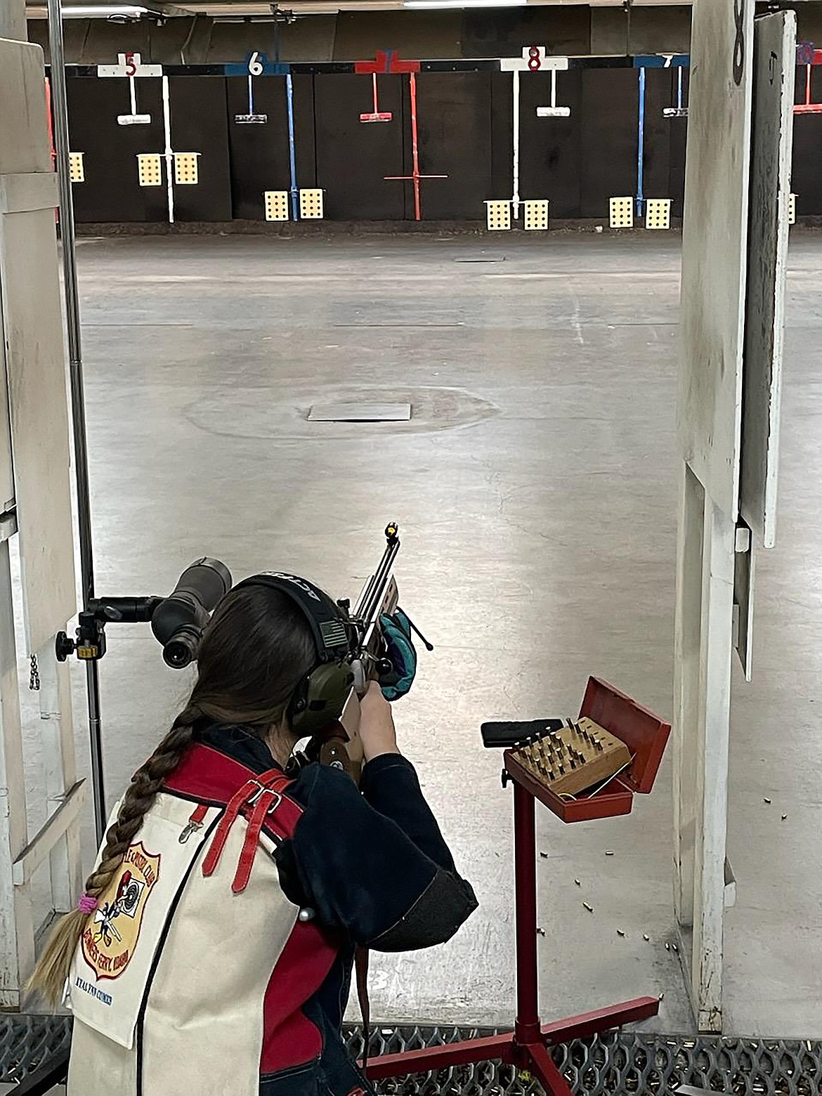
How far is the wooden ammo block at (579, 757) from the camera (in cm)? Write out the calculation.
Edges: (540, 783), (620, 740)
Actual size: about 14.0 cm
Size in pixels = sqrt((620 - 540)^2 + (783 - 740)^2) = 91 px
Focal length: about 1380 px
Distance from the camera = focal length * actual size / size in pixels = 1380 * 14.0 / 91 = 212.3 cm
